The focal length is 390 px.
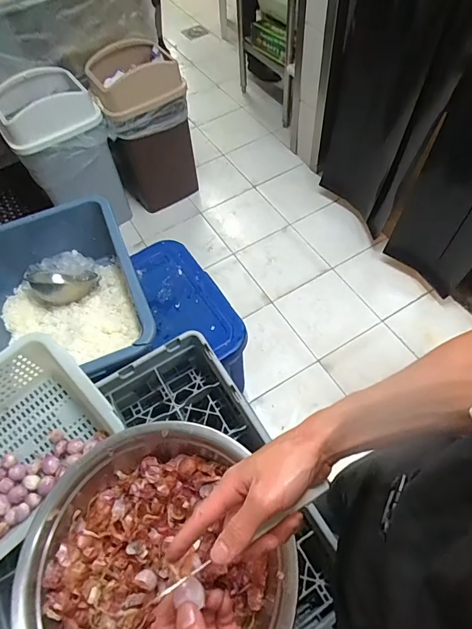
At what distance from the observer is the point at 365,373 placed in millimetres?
1420

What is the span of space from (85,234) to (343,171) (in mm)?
1168

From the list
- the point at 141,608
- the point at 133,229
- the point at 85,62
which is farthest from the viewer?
the point at 133,229

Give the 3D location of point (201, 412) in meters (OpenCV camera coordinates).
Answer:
(-0.069, 0.198, 0.788)

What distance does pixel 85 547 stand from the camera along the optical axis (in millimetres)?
513

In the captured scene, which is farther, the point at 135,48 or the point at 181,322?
the point at 135,48

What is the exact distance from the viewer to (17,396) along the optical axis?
2.177ft

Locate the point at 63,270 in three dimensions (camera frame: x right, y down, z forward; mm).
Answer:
(-469, -120, 1062)

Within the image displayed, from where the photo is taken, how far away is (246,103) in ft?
7.802

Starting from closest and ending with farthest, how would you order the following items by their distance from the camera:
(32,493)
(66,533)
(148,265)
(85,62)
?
(66,533) < (32,493) < (148,265) < (85,62)

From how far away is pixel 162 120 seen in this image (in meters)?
1.573

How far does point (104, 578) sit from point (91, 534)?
57 millimetres

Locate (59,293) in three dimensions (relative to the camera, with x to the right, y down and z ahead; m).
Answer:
(-0.443, -0.053, 0.980)

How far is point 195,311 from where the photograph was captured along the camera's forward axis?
1.025m

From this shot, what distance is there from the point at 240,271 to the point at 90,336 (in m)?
0.880

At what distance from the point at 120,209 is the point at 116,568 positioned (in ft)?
5.259

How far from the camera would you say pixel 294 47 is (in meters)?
1.828

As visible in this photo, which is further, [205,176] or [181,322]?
[205,176]

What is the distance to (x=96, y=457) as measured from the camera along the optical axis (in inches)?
21.47

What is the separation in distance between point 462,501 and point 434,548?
0.044 metres

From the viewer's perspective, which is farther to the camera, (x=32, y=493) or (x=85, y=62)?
(x=85, y=62)

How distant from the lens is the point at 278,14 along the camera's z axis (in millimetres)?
1948

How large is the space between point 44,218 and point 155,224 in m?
0.828
